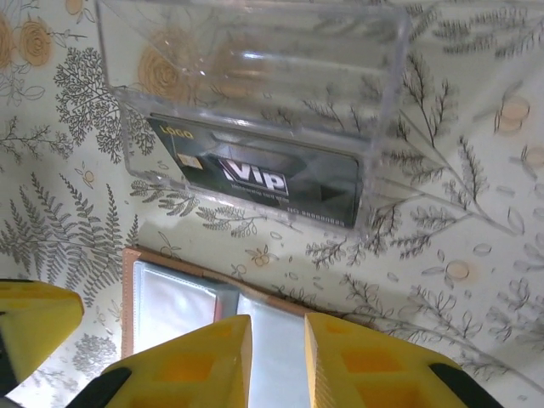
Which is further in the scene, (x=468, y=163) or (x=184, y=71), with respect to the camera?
(x=184, y=71)

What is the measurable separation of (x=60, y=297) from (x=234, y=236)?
10.5 cm

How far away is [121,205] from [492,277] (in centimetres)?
20.7

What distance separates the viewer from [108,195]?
21.4cm

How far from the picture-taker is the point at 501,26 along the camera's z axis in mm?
123

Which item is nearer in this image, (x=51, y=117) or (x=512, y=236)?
(x=512, y=236)

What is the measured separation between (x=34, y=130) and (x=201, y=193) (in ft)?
0.456

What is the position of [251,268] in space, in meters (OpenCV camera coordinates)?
(-0.013, 0.036, 0.186)

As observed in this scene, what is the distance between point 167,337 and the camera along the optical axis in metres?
0.205

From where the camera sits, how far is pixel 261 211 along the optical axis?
0.174 m

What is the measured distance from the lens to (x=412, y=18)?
132mm

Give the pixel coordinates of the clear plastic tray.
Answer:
(387, 102)

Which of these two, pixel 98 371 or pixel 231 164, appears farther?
pixel 98 371

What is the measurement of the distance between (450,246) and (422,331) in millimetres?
44

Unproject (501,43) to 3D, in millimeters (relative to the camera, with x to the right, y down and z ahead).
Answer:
(86, -60, 124)

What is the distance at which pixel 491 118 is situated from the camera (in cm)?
13.0

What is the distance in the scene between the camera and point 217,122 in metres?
0.120

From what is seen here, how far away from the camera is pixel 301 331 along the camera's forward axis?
0.171 metres
